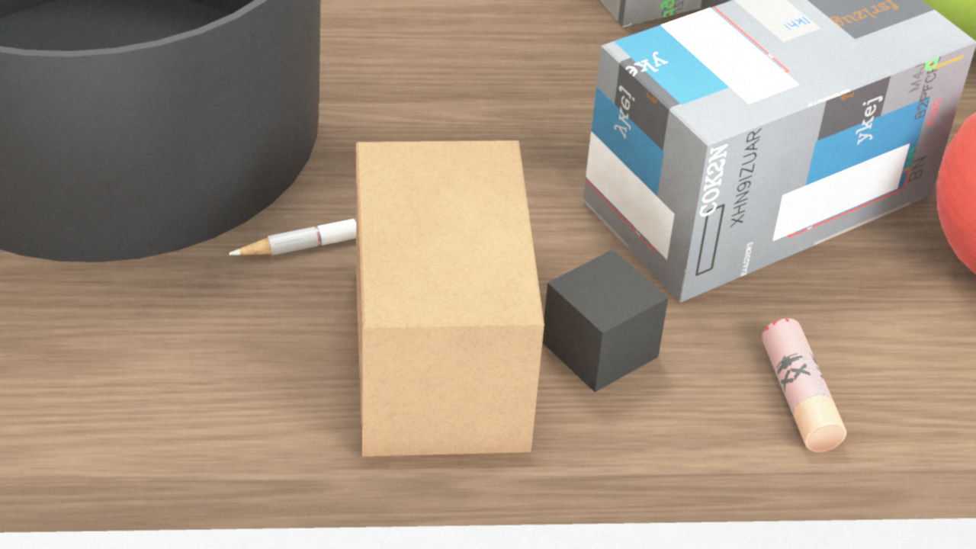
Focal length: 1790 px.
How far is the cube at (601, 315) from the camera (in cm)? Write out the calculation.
True size ≈ 4.5 cm
Edges: (559, 276), (649, 361)
Size in the image = √((649 - 559)² + (361 - 276)²) = 124 px
Distance from the camera = focal length × true size / size in the image = 1790 × 4.5 / 124 = 65.0 cm
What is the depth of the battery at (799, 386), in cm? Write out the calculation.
True size ≈ 1.4 cm
Edges: (784, 393), (822, 377)
Size in the image = √((822 - 784)² + (393 - 377)²) = 41 px
Distance from the camera = focal length × true size / size in the image = 1790 × 1.4 / 41 = 61.1 cm
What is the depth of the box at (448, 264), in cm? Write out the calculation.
True size ≈ 10.7 cm
Edges: (445, 141), (453, 454)
Size in the image = √((453 - 445)² + (454 - 141)²) = 313 px
Distance from the camera = focal length × true size / size in the image = 1790 × 10.7 / 313 = 61.2 cm
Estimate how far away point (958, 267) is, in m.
0.674
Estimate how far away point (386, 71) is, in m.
0.742
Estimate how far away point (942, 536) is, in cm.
141.0
